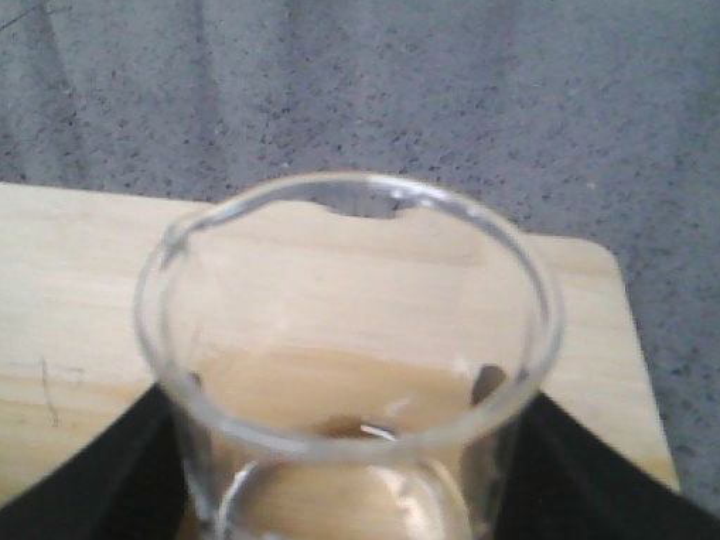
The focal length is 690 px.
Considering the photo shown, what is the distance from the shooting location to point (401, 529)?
0.113m

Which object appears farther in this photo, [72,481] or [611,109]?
[611,109]

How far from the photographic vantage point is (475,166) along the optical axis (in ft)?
0.845

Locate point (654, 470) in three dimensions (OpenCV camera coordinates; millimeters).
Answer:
(35, 24, 85)

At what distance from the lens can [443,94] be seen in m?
0.306

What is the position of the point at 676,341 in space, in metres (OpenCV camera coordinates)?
(0.084, 0.019, 0.188)

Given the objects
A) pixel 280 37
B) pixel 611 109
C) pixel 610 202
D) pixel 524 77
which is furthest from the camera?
pixel 280 37

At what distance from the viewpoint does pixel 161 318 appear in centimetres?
10.2

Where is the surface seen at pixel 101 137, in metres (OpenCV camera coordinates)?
(-0.101, -0.052, 0.267)

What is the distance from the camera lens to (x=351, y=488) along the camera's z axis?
0.377 feet

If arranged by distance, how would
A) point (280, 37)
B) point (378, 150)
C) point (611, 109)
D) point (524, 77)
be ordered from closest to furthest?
point (378, 150) → point (611, 109) → point (524, 77) → point (280, 37)

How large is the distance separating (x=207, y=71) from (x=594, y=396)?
0.792 feet

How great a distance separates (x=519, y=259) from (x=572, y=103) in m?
0.147

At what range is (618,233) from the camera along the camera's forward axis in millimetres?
226

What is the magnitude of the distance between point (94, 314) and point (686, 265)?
0.170 meters

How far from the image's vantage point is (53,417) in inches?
5.48

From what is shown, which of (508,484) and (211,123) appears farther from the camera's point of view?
(211,123)

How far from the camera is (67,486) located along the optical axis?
82 mm

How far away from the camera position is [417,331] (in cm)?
16.1

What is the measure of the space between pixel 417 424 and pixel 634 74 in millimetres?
252

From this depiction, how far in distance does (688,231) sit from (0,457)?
0.671 ft

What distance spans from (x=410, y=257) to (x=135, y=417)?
88mm

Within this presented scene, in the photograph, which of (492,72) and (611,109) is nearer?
(611,109)
